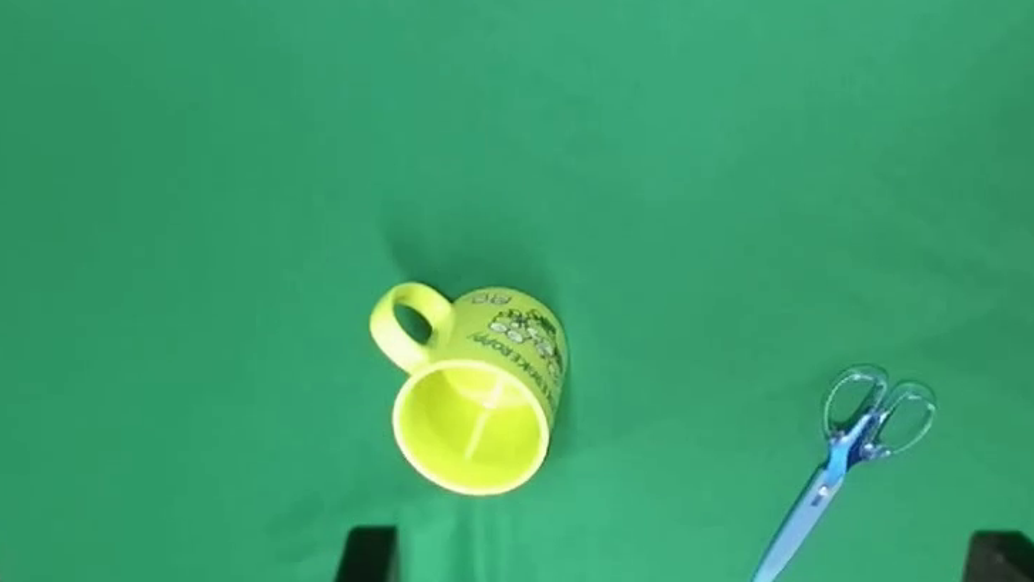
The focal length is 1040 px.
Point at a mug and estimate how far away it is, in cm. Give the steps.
Location: (488, 363)
Endpoints: (461, 492), (470, 292)
Span in pixels = √((470 - 461)² + (492 - 292)²) = 200 px
True span ≈ 11.9 cm
Distance = focal length × true span / span in pixels = 1040 × 11.9 / 200 = 61.9 cm
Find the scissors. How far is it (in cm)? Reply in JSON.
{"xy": [899, 401], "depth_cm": 61.5}
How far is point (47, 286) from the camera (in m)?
0.690
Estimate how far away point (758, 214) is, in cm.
57.4
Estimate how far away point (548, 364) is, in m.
0.604
